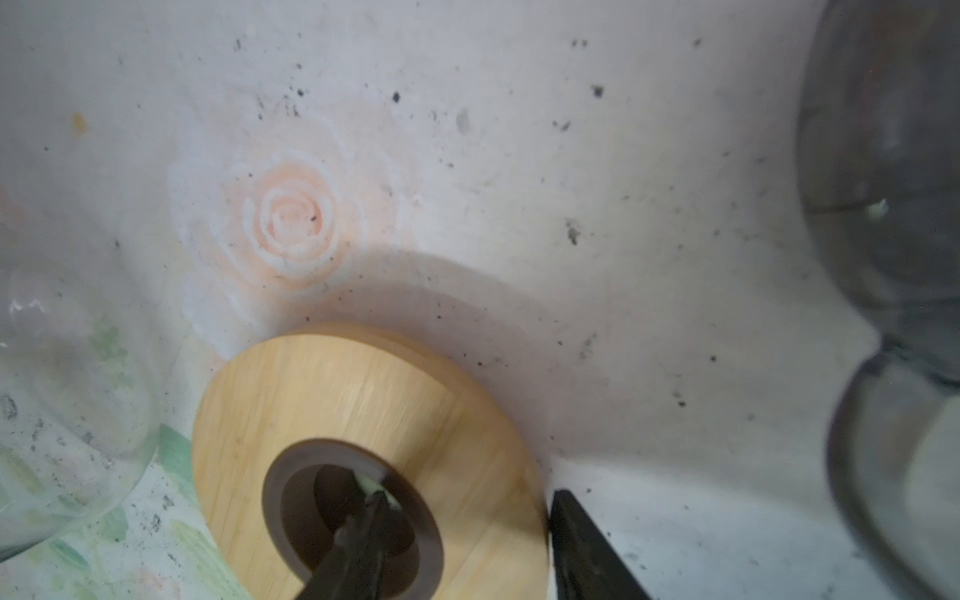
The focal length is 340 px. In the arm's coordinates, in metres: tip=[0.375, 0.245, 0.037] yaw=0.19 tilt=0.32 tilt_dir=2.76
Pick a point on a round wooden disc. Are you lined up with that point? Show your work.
Round wooden disc: at (348, 384)
Going straight down, the gripper lands at: (467, 509)
Error right in the picture ≈ -0.030 m
Error up in the picture ≈ 0.036 m
Picture right, in the arm's axes = (cos(yaw), sin(yaw)) = (cos(0.19), sin(0.19)) = (0.982, 0.189)
Picture up, in the arm's axes = (-sin(yaw), cos(yaw)) = (-0.189, 0.982)
Move = error right · picture right + error up · picture up = -0.030 · (0.982, 0.189) + 0.036 · (-0.189, 0.982) = (-0.036, 0.030) m
Goal = tip + move = (0.375, 0.245) + (-0.036, 0.030) = (0.339, 0.275) m
Length of the move = √((-0.036)² + 0.030²) = 0.047 m
Lined up (within 0.02 m)? 0.047 ≥ 0.02, so no
